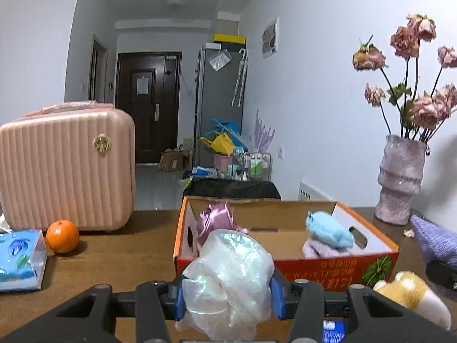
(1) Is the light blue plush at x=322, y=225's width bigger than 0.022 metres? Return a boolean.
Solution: True
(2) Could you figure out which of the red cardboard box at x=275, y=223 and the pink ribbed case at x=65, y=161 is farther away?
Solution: The red cardboard box
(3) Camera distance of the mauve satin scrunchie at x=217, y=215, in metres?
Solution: Roughly 0.348 metres
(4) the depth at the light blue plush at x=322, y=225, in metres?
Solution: Roughly 0.379 metres
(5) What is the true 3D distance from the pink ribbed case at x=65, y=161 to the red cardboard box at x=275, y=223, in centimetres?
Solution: Roughly 43.6 centimetres
